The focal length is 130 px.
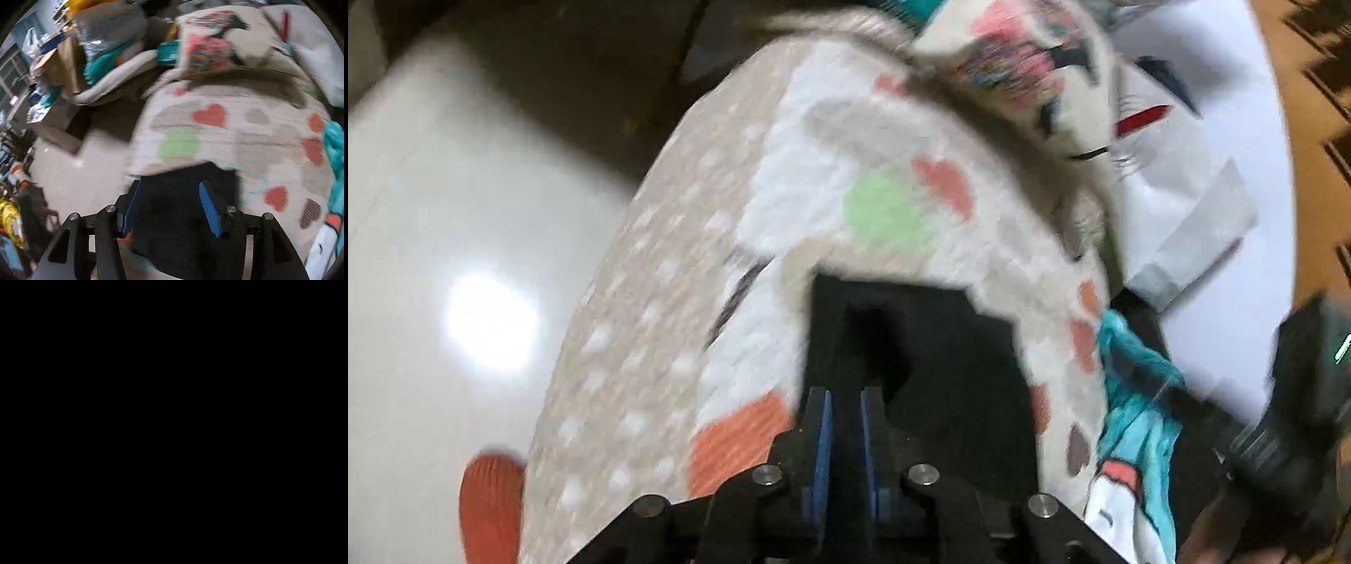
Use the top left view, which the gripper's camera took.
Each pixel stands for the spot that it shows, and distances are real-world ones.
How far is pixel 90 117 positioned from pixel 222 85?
1.10 meters

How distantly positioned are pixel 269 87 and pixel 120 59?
58.2cm

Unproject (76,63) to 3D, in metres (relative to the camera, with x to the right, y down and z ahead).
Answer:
(-0.477, -0.432, 0.439)

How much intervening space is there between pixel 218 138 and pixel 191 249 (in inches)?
9.21

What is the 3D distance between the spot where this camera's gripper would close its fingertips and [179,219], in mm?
97

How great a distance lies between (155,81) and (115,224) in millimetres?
485

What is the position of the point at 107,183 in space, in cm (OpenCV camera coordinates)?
(-38.3, 21.5, 72.1)

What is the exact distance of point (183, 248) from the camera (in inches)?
6.39

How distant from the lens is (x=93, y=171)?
0.79 metres

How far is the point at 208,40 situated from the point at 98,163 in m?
0.91

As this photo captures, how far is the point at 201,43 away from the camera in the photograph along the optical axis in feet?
0.87

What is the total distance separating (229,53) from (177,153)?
290 mm

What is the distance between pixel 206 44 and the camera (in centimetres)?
26.1

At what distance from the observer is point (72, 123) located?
0.86 metres

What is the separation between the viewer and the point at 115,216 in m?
0.07

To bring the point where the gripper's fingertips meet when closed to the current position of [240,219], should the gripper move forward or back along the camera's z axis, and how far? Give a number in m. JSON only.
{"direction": "back", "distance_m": 0.067}

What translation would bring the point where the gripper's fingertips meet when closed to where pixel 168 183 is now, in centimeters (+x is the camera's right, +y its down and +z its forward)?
(-0.3, 2.3, 9.5)

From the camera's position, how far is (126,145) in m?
0.81

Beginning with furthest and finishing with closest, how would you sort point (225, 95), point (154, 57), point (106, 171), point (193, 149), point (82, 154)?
point (82, 154) → point (106, 171) → point (154, 57) → point (225, 95) → point (193, 149)

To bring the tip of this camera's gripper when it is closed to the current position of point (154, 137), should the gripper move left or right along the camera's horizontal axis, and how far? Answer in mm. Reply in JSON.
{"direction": "left", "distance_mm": 42}

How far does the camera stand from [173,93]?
39.0 centimetres

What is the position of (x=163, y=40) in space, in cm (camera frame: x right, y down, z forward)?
(-3.7, -55.6, 52.1)

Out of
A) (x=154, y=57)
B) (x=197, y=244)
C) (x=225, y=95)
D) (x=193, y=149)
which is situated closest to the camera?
(x=197, y=244)

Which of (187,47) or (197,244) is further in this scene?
(187,47)

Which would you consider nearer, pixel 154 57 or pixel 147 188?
pixel 147 188

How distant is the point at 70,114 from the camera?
0.83 meters

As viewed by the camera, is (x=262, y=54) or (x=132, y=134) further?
(x=132, y=134)
